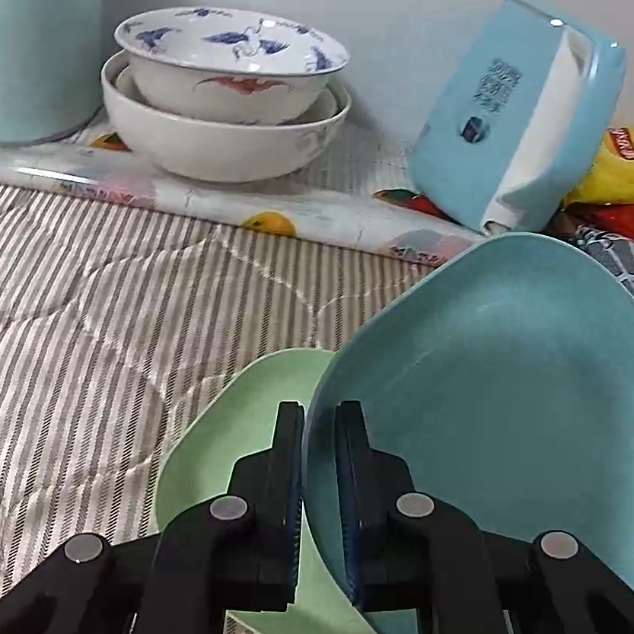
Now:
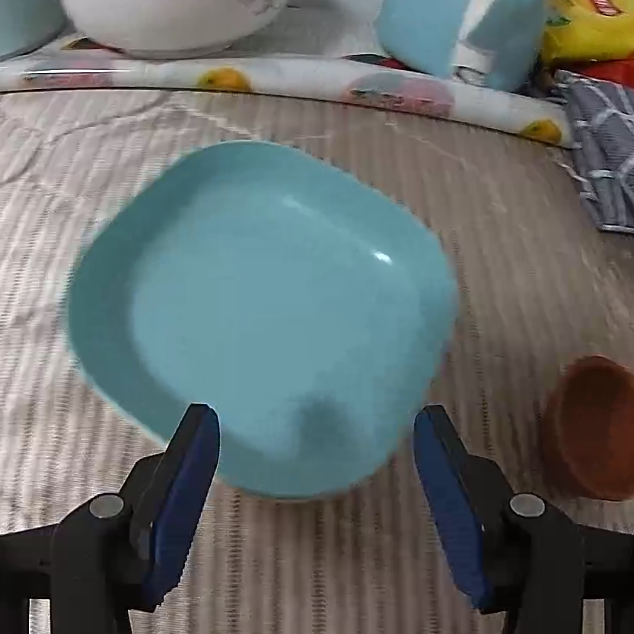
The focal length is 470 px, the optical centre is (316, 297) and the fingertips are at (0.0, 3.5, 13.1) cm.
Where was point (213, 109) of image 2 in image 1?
[257, 254]
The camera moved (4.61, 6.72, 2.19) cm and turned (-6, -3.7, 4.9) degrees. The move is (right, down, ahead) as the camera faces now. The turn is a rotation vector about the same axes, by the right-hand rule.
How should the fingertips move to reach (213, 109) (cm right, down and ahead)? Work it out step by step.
Match in image 1: (257, 254)
Lens distortion: too large to triangulate
Depth by eye ≈ 29.8 cm
Right of the camera ≈ -7.1 cm
Down from the camera ≈ -12.9 cm
From the fingertips = (right, down, depth) - fingertips = (-7.1, -12.9, 29.8) - (0.0, 3.5, 13.1) = (-7.1, -16.4, 16.7) cm
Between the fingers? no
